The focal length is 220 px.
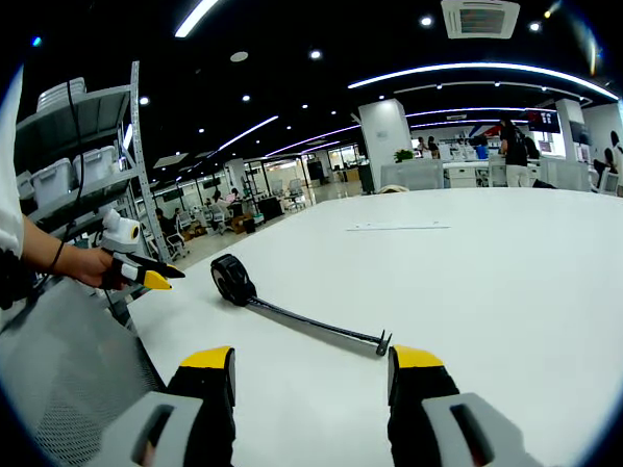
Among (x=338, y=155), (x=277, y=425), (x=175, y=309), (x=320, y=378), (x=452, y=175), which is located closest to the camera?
(x=277, y=425)

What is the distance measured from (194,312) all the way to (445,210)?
0.73 meters

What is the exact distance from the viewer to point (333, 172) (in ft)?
18.42

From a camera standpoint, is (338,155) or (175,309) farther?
(338,155)

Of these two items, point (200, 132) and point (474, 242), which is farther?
point (200, 132)

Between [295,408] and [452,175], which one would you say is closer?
[295,408]

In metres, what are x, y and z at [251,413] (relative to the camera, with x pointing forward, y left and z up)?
(0.150, 0.057, -0.168)

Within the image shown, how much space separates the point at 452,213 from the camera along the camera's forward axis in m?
0.56

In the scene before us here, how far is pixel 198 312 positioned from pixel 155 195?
588.7 centimetres

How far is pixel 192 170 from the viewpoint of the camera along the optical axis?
5265mm

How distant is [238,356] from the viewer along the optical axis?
9.27 inches

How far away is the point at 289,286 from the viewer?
1.286ft

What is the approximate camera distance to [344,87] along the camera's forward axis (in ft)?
12.88

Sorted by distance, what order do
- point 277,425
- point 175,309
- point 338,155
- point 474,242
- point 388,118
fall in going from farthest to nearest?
point 338,155, point 388,118, point 175,309, point 474,242, point 277,425

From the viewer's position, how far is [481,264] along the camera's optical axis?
28.3 cm

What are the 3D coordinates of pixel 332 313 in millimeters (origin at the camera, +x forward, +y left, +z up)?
(285, -29, -109)

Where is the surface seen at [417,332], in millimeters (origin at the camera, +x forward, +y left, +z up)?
(207, -118, -109)

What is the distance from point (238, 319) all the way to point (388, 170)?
1.32m

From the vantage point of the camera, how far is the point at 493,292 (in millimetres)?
214

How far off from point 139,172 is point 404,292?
48.15 inches

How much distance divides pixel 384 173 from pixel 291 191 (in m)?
4.08

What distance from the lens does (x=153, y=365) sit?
0.23 m

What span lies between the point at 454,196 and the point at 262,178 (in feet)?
17.81
